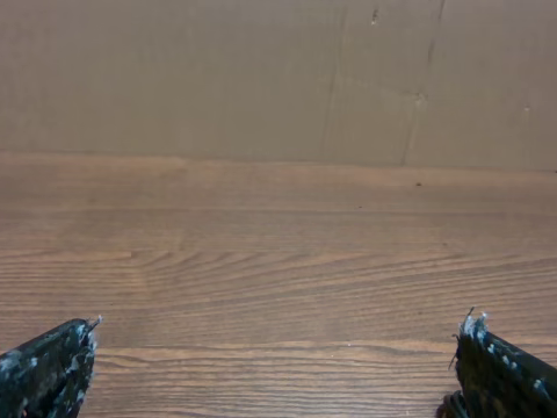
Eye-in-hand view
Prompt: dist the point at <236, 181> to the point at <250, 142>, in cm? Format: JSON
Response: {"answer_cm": 9}

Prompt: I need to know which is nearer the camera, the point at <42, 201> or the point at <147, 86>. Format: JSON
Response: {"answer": "point at <42, 201>"}

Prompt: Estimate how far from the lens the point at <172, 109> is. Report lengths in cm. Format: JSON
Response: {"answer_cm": 57}

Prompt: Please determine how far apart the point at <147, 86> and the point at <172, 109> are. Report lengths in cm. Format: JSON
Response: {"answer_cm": 5}

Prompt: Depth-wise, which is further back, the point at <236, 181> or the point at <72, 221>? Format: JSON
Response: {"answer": "point at <236, 181>"}

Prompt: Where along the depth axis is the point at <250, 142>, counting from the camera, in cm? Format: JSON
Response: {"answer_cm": 61}

